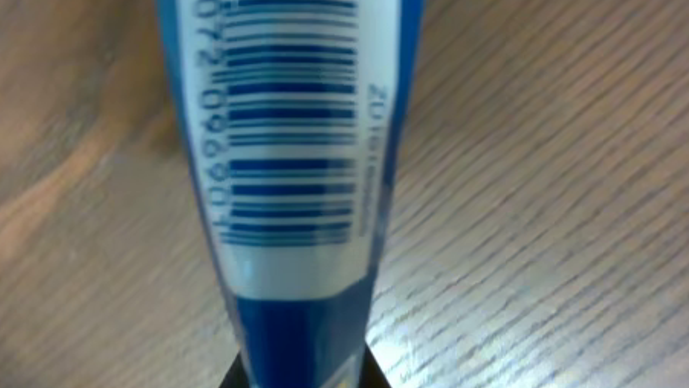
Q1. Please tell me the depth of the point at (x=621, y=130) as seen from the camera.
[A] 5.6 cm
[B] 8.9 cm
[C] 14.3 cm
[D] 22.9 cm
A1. [C]

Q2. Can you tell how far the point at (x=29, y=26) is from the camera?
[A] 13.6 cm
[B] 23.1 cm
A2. [A]

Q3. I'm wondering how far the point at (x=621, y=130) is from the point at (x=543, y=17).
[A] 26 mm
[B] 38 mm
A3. [B]

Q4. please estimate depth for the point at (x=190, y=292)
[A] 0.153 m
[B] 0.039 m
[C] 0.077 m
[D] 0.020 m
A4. [A]

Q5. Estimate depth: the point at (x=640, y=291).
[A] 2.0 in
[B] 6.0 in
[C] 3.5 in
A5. [B]

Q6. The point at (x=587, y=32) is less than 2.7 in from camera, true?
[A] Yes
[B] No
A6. [B]

